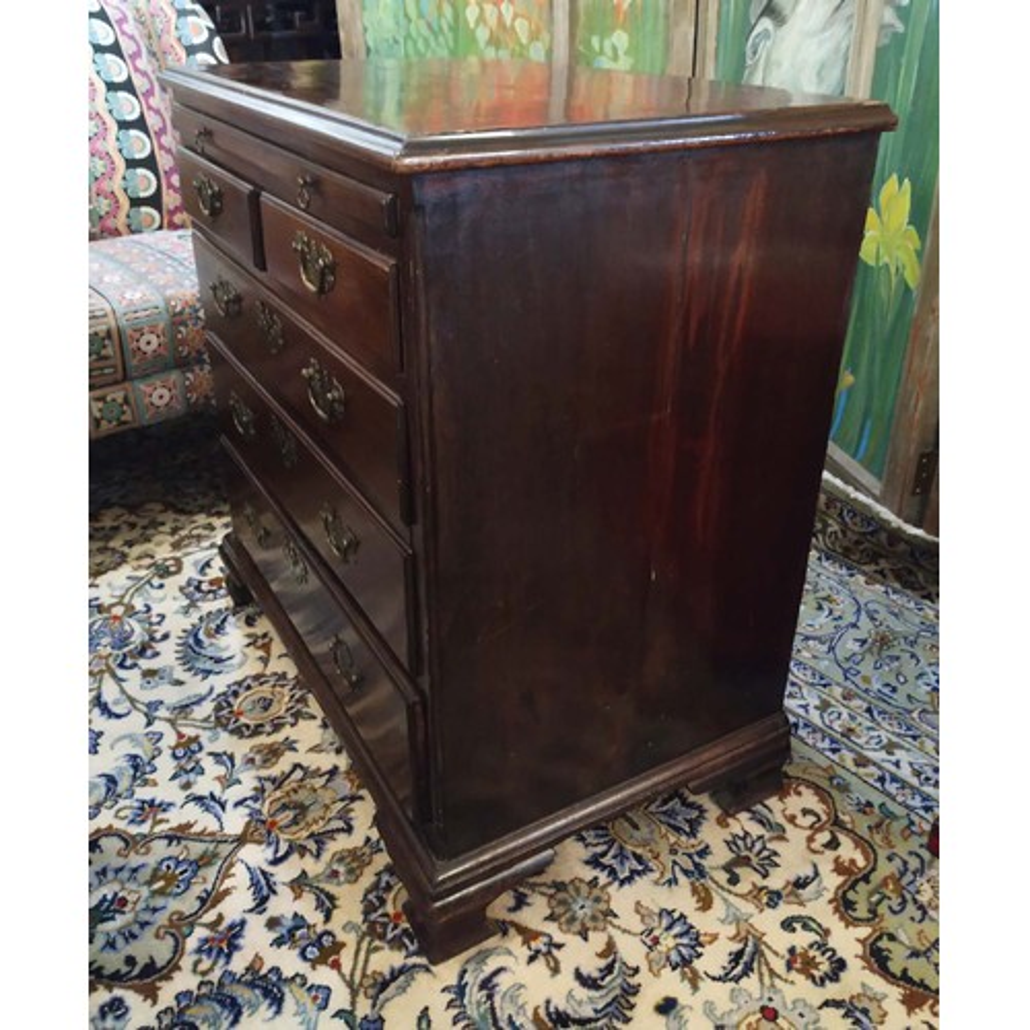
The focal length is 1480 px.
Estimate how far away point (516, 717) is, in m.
1.442
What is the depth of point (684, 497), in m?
1.427
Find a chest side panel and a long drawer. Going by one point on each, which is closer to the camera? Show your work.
Chest side panel: at (623, 458), depth ~ 137.1 cm
Long drawer: at (330, 635), depth ~ 164.4 cm
Compare the depths: 137.1 < 164.4
Closer to the camera: chest side panel
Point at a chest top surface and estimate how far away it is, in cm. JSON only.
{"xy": [511, 110], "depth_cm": 128.9}
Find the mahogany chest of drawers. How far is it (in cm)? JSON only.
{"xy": [524, 427], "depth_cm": 130.5}
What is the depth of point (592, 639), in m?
1.449
